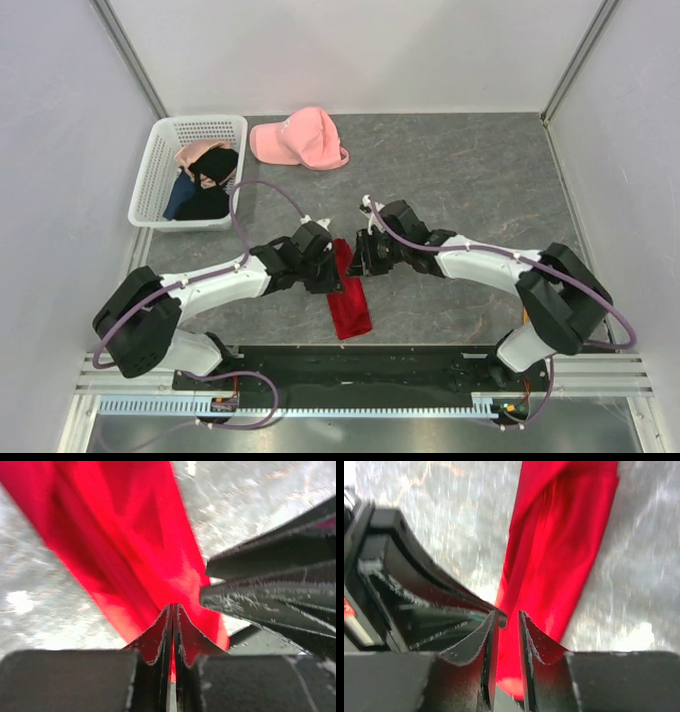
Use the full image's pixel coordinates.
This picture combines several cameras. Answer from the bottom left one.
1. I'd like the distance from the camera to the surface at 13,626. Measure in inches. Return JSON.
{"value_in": 5.9}
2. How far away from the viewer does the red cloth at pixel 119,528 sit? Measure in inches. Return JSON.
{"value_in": 5.9}
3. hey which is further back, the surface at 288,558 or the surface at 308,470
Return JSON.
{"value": "surface at 308,470"}
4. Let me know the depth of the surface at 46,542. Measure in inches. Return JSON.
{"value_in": 5.4}
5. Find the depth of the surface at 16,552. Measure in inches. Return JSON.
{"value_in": 5.2}
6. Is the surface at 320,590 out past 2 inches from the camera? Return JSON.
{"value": true}
